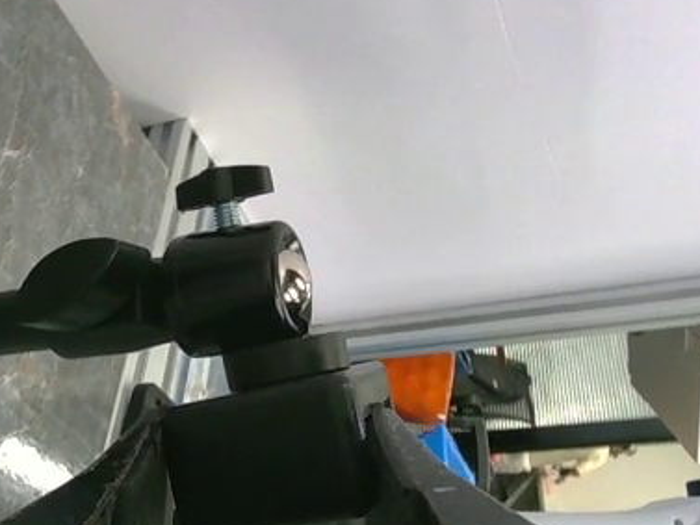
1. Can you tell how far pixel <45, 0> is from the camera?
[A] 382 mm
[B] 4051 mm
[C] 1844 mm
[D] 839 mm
[A]
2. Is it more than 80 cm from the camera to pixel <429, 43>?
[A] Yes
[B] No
[B]
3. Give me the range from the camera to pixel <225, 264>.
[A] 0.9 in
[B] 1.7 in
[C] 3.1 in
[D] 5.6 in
[D]
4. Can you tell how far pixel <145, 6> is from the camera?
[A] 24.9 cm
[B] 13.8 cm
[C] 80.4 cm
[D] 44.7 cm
[D]
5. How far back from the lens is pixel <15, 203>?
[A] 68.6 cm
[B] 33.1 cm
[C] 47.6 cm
[B]
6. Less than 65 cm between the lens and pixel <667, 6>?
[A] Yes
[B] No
[A]
